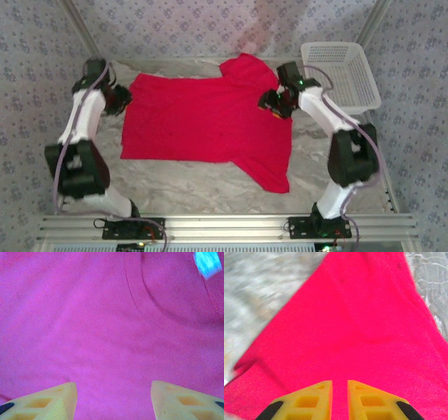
For the TCP to aim directly at the white tag at pixel (208, 263), the required in-plane correction is 0.10 m right and 0.08 m up.
The camera is separated from the white tag at pixel (208, 263) by 0.14 m.
